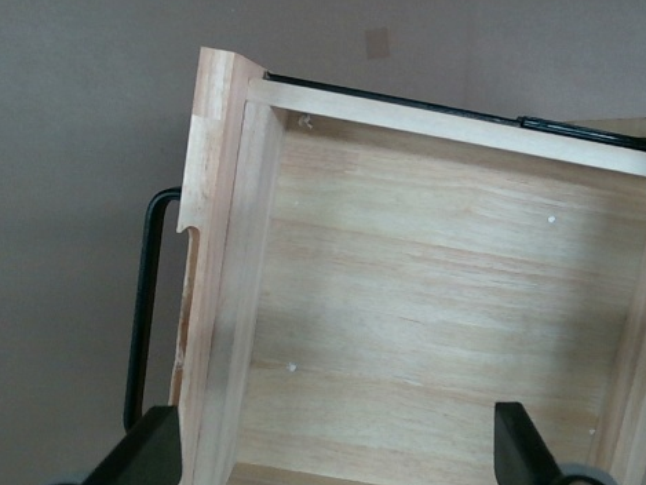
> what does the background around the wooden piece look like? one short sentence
it's a plain, flat grey-brown surface.
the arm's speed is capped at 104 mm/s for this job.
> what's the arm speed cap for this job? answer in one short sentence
the arm speed is capped at 104 mm/s.
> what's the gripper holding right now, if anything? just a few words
nothing, it's open
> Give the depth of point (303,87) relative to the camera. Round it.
~29 centimeters
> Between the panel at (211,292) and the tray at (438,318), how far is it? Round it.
~17 centimeters
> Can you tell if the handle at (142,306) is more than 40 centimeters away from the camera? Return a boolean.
false
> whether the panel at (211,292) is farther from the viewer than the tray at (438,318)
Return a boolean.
false
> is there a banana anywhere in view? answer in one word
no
